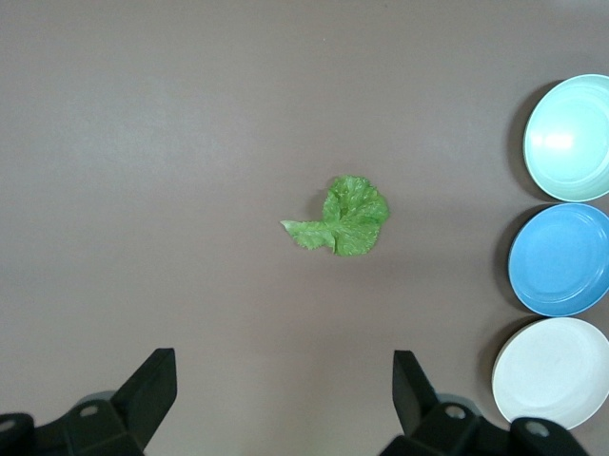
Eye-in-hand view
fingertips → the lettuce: 0.443m
